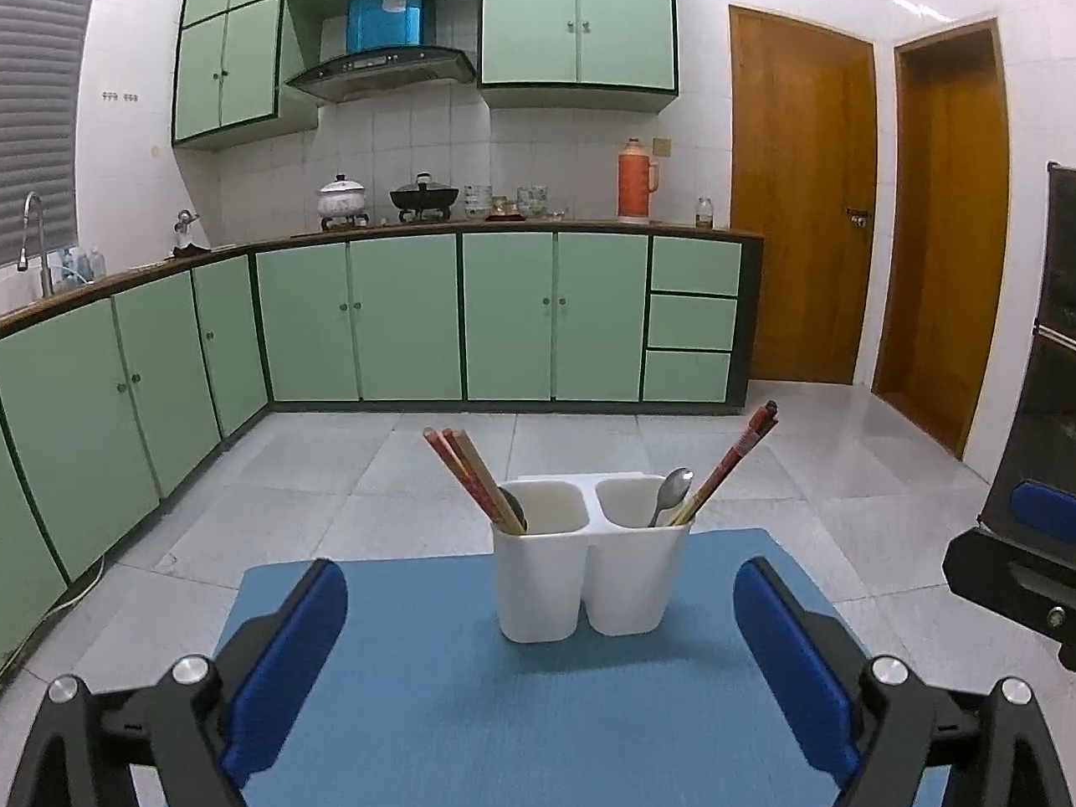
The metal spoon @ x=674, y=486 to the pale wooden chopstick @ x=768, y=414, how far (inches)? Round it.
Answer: 5 inches
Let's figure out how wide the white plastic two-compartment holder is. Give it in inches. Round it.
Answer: 6 inches
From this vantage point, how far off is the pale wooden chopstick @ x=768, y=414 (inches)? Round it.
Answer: 12 inches
